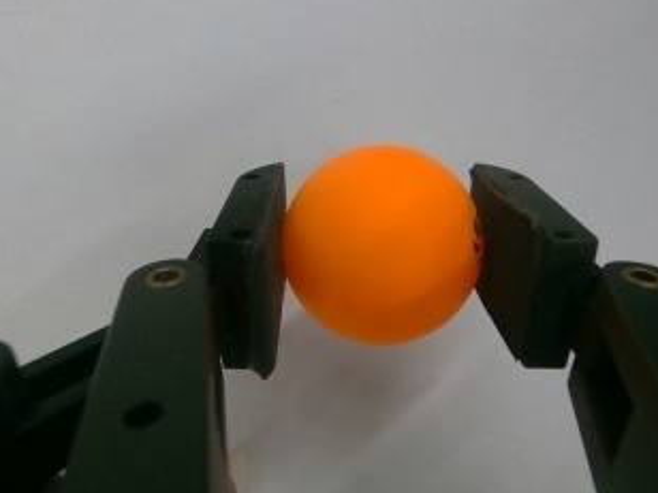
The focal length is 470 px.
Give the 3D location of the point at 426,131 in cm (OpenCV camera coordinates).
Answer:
(3.7, -4.3, 17.2)

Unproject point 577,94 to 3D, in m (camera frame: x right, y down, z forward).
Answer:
(0.105, -0.064, 0.190)

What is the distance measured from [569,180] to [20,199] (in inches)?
7.32

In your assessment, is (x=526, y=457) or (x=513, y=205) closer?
(x=513, y=205)

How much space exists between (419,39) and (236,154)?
97 mm

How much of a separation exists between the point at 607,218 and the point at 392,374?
10.1 cm

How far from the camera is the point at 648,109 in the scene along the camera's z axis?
191mm

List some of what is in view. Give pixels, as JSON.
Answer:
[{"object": "orange ping-pong ball", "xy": [381, 244]}]

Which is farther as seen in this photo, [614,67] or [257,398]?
[614,67]

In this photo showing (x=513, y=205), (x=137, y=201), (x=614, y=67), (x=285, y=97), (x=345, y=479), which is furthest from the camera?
(x=614, y=67)

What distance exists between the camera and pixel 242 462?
0.12 m

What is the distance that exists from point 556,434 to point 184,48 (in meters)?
0.18

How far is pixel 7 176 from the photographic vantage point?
14.8 centimetres

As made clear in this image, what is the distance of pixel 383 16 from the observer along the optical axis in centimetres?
19.8

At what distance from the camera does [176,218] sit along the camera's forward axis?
0.15 metres

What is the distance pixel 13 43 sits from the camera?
0.563 ft

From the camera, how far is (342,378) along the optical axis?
0.13 m

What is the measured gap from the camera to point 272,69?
0.18m
